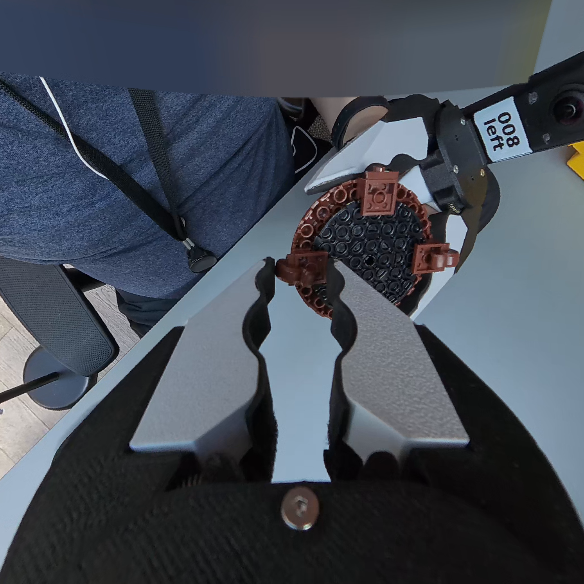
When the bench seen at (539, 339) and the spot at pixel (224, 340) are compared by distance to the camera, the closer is the spot at pixel (224, 340).
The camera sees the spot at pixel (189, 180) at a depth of thirty centimetres.
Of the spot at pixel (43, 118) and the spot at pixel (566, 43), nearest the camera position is the spot at pixel (43, 118).
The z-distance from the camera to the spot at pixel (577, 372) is thirty-five centimetres.
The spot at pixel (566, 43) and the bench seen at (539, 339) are thirty-five centimetres apart.
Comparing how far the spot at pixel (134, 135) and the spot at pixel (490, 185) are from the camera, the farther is the spot at pixel (490, 185).
